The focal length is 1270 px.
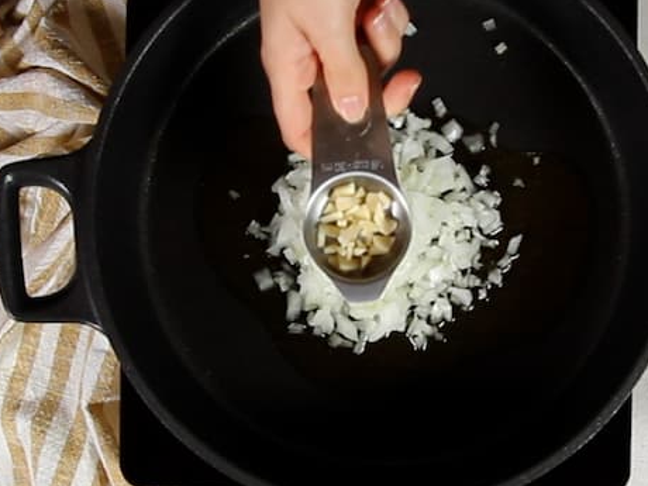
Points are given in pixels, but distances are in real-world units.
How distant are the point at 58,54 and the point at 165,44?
14 centimetres

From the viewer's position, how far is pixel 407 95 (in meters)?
0.80

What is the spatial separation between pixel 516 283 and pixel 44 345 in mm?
358

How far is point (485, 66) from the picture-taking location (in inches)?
34.4

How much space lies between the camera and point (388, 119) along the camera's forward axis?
81cm

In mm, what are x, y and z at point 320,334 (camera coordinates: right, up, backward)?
(-2, -62, -859)

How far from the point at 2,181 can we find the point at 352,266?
22 cm

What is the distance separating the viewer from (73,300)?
0.80 m

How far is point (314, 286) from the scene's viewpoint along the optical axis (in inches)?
33.2

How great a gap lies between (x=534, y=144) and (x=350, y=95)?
23 centimetres

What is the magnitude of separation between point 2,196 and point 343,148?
0.72 ft

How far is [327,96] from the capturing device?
2.29 feet

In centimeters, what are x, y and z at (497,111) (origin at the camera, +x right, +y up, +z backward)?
(12, 9, -87)

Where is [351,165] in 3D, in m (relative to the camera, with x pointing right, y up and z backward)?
(0.02, 0.04, -0.72)

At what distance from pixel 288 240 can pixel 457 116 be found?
0.14m

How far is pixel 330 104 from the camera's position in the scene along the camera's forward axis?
0.70m

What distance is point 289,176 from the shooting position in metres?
0.85

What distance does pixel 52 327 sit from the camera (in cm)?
95
